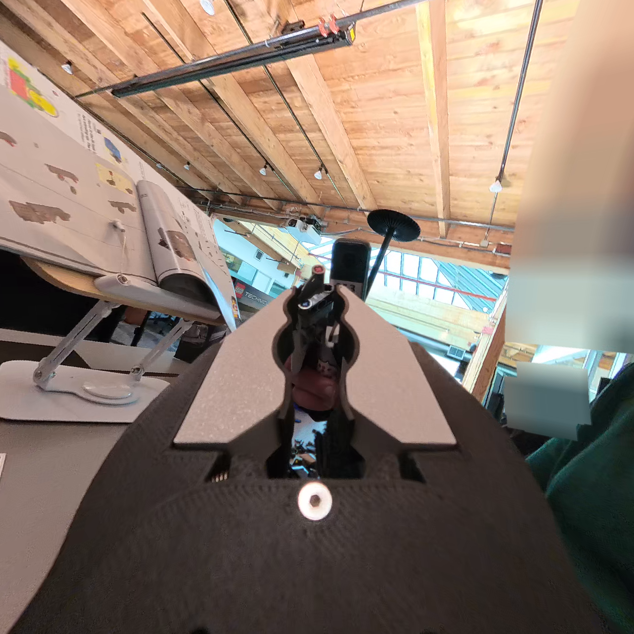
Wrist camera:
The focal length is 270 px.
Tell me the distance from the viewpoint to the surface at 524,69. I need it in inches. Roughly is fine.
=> I'd estimate 78 in.
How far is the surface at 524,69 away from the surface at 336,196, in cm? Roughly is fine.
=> That's roughly 325 cm.
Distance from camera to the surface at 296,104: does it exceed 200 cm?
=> yes
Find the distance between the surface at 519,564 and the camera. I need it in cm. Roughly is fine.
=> The camera is 4 cm from the surface at 519,564.
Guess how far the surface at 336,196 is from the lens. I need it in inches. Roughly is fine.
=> About 196 in from the camera.
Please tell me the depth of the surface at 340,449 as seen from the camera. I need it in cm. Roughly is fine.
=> Its depth is about 18 cm.
